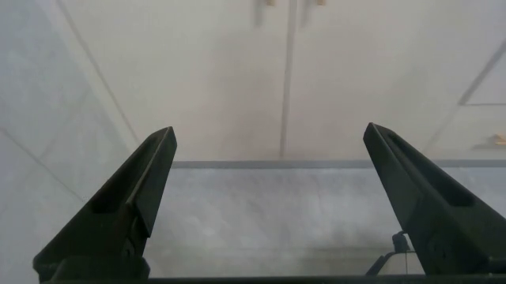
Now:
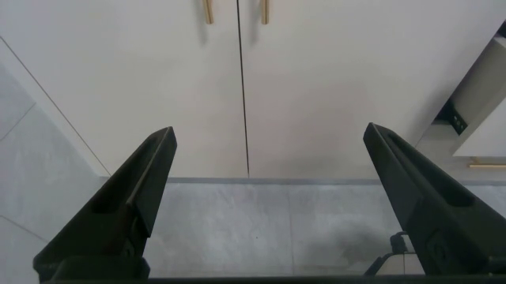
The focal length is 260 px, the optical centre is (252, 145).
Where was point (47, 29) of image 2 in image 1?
[119, 14]
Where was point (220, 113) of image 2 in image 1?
[264, 93]
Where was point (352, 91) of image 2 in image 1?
[387, 71]
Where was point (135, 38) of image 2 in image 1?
[197, 21]
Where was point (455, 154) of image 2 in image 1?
[477, 132]
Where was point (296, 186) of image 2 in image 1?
[321, 170]
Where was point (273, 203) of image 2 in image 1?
[300, 185]
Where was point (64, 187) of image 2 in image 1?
[110, 168]
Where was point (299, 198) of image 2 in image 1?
[324, 180]
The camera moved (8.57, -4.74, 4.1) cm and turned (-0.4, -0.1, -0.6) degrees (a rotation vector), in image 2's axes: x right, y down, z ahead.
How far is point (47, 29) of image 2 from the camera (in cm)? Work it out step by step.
In image 1: (119, 14)
Lens distortion: small
Without the rotation = (119, 14) rotated by (0.4, 0.1, 0.6) degrees = (120, 10)
Shift in x = 120 - 47 = 73 px
Pixels from centre = 120 - 252 = -132 px
Depth = (focal length * move right - pixels from centre * move ahead) / shift = (260 * 8.57 - (-132) * 4.1) / 73 = (2228.2 - (-541.2)) / 73 = 2769.4 / 73 = 37.9 cm
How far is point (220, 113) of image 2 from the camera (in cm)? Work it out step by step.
In image 1: (264, 93)
Lens distortion: small
Without the rotation = (264, 93) rotated by (0.4, 0.1, 0.6) degrees = (265, 91)
Shift in x = 265 - 220 = 45 px
Pixels from centre = 265 - 252 = 13 px
Depth = (focal length * move right - pixels from centre * move ahead) / shift = (260 * 8.57 - 13 * 4.1) / 45 = (2228.2 - 53.3) / 45 = 2174.9 / 45 = 48.3 cm
